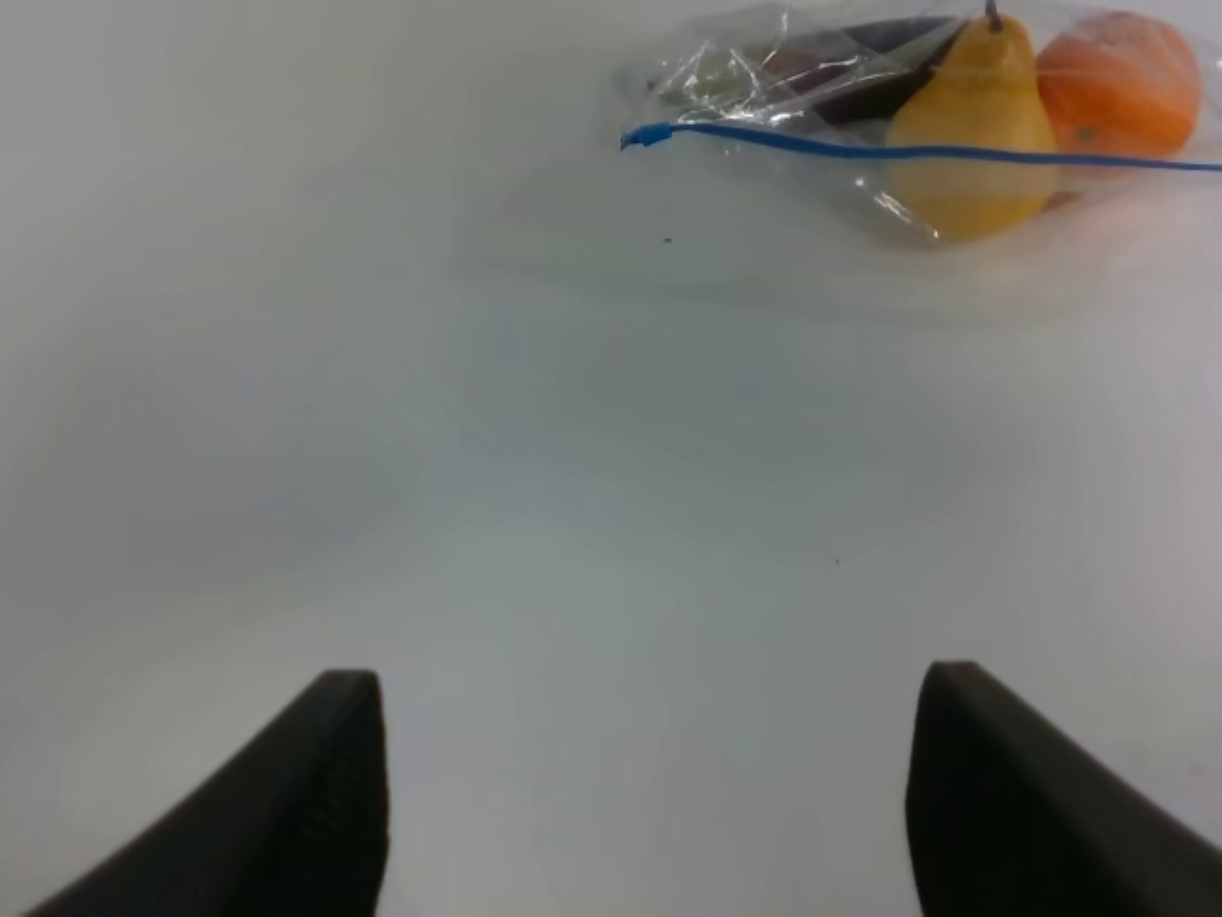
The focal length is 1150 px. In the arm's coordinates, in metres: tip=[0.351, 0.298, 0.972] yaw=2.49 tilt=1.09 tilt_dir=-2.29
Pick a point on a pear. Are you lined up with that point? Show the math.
Pear: at (982, 96)
Where the gripper would land if it went straight down: below the image
Error right in the image ≈ 0.155 m
Error up in the image ≈ 0.341 m
Image right, in the arm's axes = (cos(yaw), sin(yaw)) = (cos(2.49), sin(2.49)) = (-0.795, 0.606)
Image up, in the arm's axes = (-sin(yaw), cos(yaw)) = (-0.606, -0.795)
Move = error right × image right + error up × image up = 0.155 × (-0.795, 0.606) + 0.341 × (-0.606, -0.795) = (-0.330, -0.177) m
Target = tip + move = (0.351, 0.298) + (-0.330, -0.177) = (0.021, 0.121) m
Length of the move = √((-0.330)² + (-0.177)²) = 0.374 m
Lined up (within 0.02 m)? 0.374 ≥ 0.02, so no
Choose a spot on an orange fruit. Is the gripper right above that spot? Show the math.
Orange fruit: at (1117, 75)
Where the gripper would land if it went straight down: below the image
Error right in the image ≈ 0.219 m
Error up in the image ≈ 0.369 m
Image right, in the arm's axes = (cos(yaw), sin(yaw)) = (cos(2.49), sin(2.49)) = (-0.795, 0.606)
Image up, in the arm's axes = (-sin(yaw), cos(yaw)) = (-0.606, -0.795)
Move = error right × image right + error up × image up = 0.219 × (-0.795, 0.606) + 0.369 × (-0.606, -0.795) = (-0.398, -0.161) m
Target = tip + move = (0.351, 0.298) + (-0.398, -0.161) = (-0.047, 0.137) m
Length of the move = √((-0.398)² + (-0.161)²) = 0.429 m
Lined up (within 0.02 m)? 0.429 ≥ 0.02, so no
